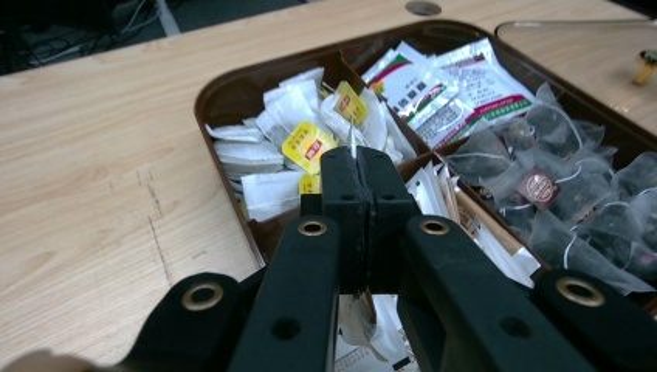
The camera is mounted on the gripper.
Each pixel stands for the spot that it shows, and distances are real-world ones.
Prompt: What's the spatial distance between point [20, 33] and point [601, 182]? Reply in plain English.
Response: About 225.5 cm apart.

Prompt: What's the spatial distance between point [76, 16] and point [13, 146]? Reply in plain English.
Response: About 164.6 cm apart.

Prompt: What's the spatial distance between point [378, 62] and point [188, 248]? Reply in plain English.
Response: About 21.8 cm apart.

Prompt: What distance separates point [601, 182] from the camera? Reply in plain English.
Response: That's 19.4 cm.

